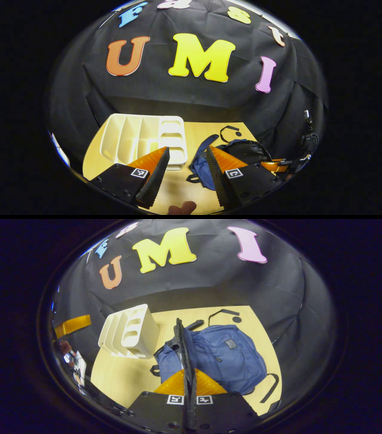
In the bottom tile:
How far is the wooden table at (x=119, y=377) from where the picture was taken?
~408 mm
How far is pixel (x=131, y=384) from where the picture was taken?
~377 mm
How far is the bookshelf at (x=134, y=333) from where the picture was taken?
~407 mm
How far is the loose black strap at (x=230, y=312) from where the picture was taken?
~571 mm
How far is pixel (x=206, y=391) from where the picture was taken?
~82 mm
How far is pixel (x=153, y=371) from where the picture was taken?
~411 mm
